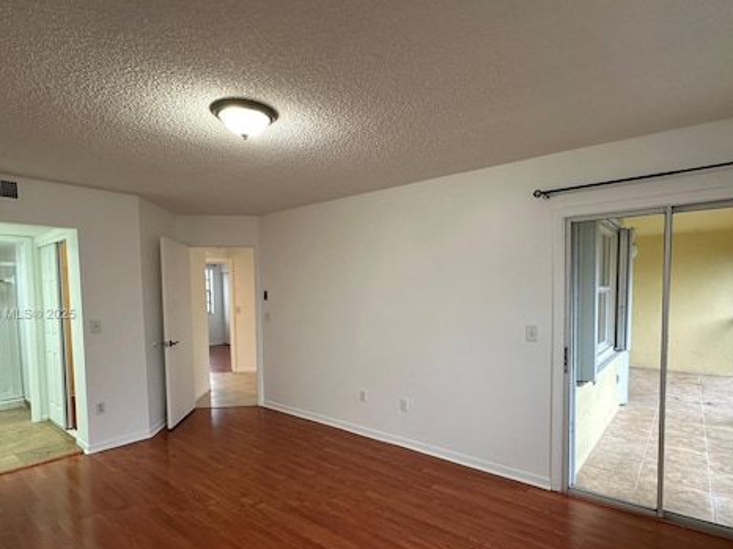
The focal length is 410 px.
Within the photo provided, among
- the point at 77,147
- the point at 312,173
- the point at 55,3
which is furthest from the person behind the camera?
the point at 312,173

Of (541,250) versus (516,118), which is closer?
(516,118)

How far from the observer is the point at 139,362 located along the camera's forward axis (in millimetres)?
4104

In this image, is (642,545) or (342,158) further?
(342,158)

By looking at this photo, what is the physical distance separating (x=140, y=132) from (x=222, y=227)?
271 centimetres

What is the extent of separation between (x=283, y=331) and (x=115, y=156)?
2626 millimetres

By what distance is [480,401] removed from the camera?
128 inches

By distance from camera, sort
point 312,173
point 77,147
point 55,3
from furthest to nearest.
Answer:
point 312,173
point 77,147
point 55,3

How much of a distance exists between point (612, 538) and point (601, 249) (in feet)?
6.30

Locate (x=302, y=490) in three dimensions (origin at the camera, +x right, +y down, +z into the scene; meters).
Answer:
(-0.47, 1.62, 2.91)

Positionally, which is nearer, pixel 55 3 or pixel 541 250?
pixel 55 3

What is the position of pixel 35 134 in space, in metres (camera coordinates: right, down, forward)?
(-1.97, -0.82, 2.59)

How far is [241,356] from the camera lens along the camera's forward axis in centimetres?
766

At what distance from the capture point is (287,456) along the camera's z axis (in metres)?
3.54

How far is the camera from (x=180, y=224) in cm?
518

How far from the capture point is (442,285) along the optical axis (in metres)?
3.52

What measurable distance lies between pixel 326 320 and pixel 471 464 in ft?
6.99

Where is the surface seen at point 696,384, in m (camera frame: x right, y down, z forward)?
(2.15, 0.73, 2.54)

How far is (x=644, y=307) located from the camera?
8.94ft

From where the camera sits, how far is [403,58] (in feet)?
5.95

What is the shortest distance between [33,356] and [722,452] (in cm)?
665

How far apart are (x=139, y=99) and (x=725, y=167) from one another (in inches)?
126

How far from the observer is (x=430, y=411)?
3577mm
